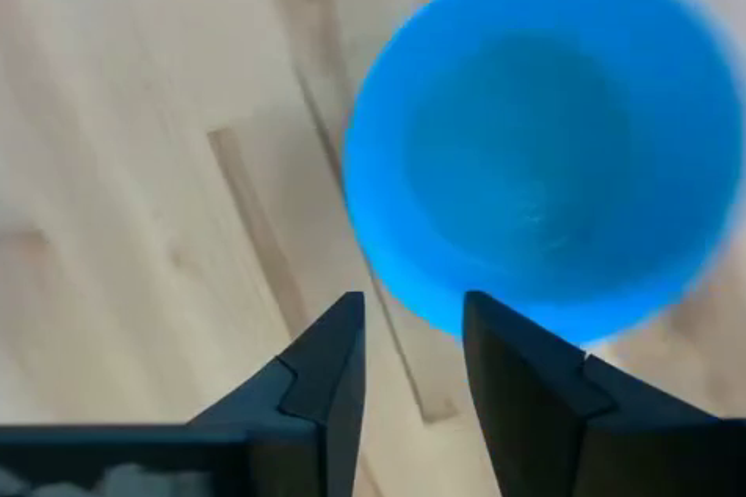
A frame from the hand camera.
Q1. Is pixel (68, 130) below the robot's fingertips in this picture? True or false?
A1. false

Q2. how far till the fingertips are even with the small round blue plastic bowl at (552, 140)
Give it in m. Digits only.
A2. 0.100

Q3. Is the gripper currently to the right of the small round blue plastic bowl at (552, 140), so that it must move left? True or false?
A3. false

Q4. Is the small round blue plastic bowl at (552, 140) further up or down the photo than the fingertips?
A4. up

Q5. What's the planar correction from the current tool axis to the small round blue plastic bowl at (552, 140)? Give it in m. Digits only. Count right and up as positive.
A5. [0.057, 0.020]

